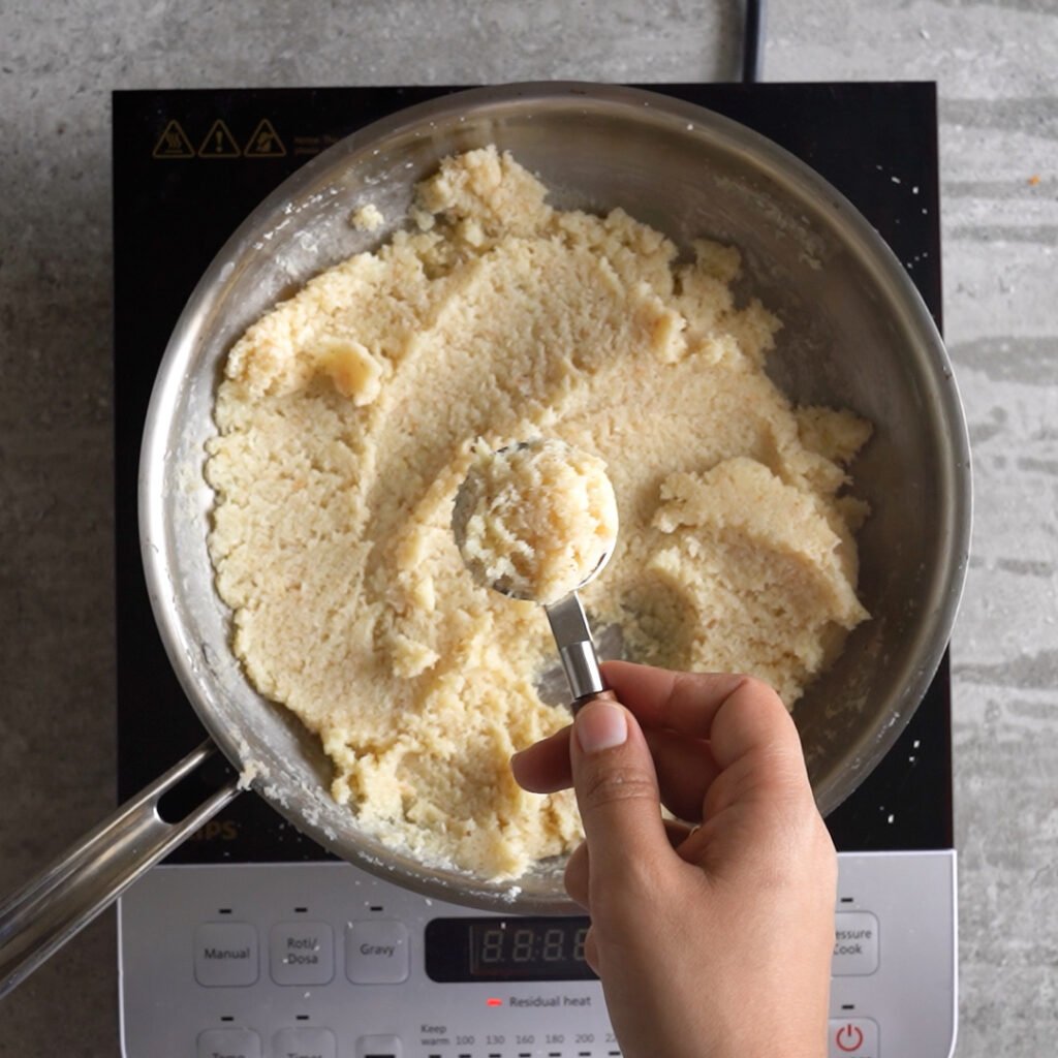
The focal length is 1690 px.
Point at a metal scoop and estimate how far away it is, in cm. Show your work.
Location: (558, 611)
Opposite edges: (467, 475), (602, 691)
Size in the image = sqrt((602 - 467)^2 + (691 - 475)^2) = 255 px
Real size: about 6.4 cm
Distance from the camera = focal length * real size / size in the image = 1690 * 6.4 / 255 = 42.4 cm
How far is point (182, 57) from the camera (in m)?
0.509
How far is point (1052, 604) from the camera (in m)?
0.504
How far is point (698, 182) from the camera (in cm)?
46.8
